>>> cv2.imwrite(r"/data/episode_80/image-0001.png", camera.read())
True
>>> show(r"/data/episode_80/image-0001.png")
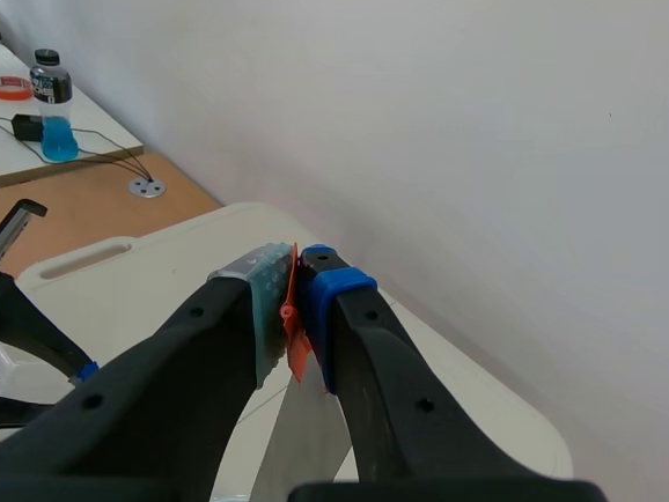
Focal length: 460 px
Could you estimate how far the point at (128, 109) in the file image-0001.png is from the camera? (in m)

1.12

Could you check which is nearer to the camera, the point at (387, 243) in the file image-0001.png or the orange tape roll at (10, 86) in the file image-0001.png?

point at (387, 243) in the file image-0001.png

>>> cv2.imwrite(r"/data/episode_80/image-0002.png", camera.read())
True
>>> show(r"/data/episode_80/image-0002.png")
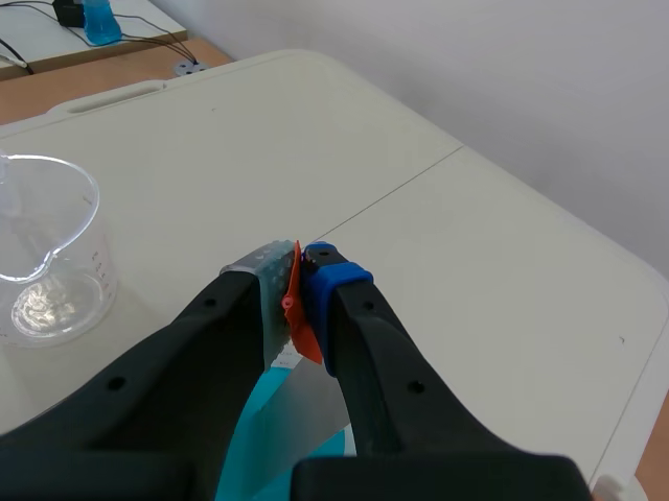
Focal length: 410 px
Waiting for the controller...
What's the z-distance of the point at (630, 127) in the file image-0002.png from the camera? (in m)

0.46

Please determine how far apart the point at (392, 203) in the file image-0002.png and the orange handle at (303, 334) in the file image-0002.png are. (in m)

0.28

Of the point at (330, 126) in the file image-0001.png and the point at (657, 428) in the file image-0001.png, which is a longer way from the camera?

point at (330, 126) in the file image-0001.png

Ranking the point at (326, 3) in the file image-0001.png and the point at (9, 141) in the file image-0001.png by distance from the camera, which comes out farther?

point at (9, 141) in the file image-0001.png

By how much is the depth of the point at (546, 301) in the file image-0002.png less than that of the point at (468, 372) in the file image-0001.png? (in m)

0.19

